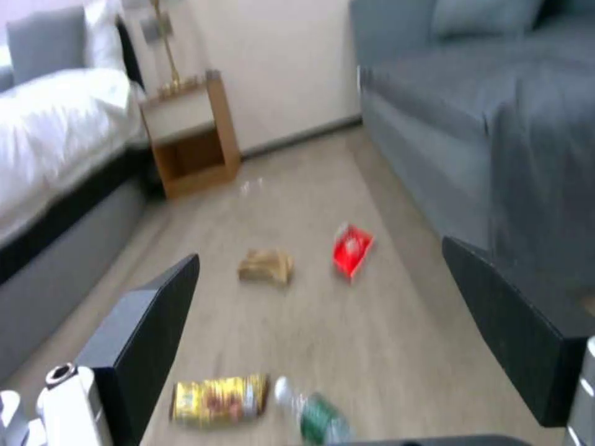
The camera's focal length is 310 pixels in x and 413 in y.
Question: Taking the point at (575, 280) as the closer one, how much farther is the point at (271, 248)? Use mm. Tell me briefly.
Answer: Estimated 499 mm.

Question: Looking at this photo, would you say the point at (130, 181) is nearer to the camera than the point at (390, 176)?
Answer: No.

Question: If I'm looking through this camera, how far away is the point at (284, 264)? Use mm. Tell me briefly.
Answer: Roughly 870 mm.

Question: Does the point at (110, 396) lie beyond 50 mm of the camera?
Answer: Yes.

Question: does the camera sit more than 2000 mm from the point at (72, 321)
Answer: No.

